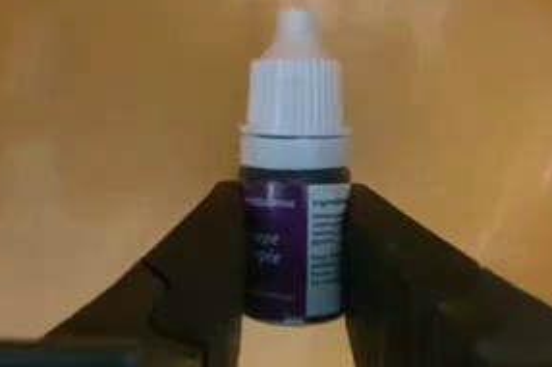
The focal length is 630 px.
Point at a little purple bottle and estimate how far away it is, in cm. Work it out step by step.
Location: (296, 149)
Edges: (294, 10), (294, 323)
Size in pixels = 323 - 10 = 313 px
Real size ≈ 5.0 cm
Depth = focal length * real size / size in pixels = 630 * 5.0 / 313 = 10.1 cm
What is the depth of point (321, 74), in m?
0.10
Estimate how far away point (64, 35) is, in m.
0.11
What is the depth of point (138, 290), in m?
0.07
